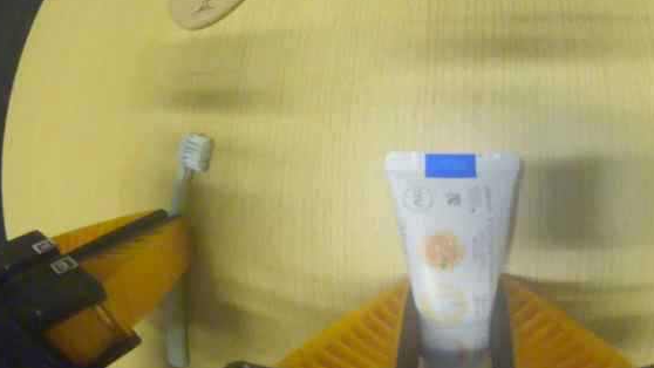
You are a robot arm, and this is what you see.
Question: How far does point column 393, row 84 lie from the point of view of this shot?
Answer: 17.8 cm

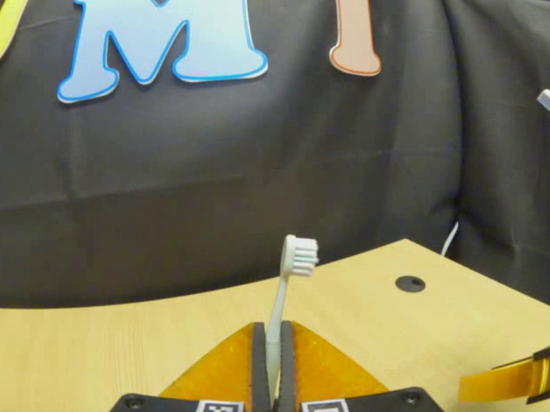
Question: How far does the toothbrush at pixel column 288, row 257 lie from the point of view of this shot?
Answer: 14.8 cm

